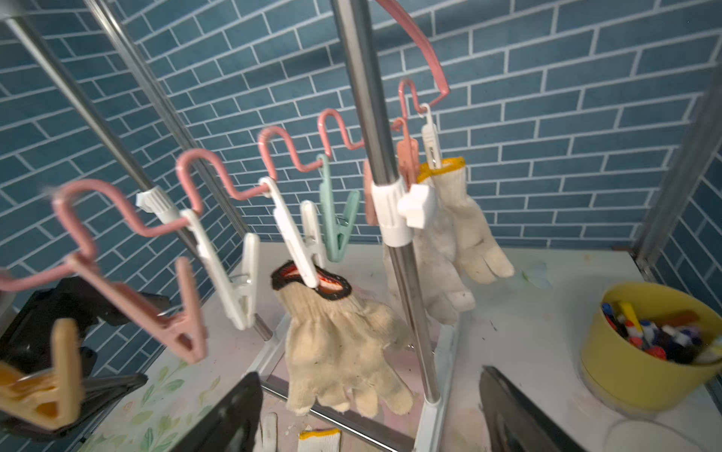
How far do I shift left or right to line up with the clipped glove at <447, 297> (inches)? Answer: Maybe 3.6 inches to the right.
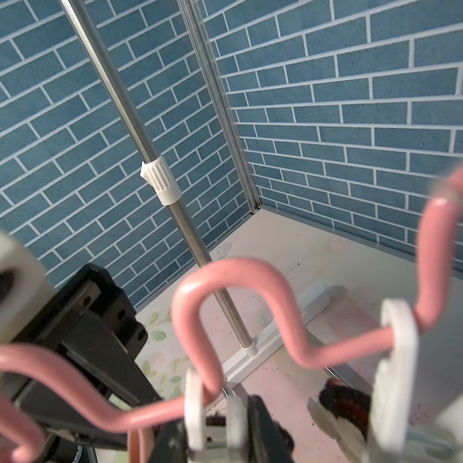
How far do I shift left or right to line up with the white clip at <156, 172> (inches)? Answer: Maybe 2.6 inches to the left.
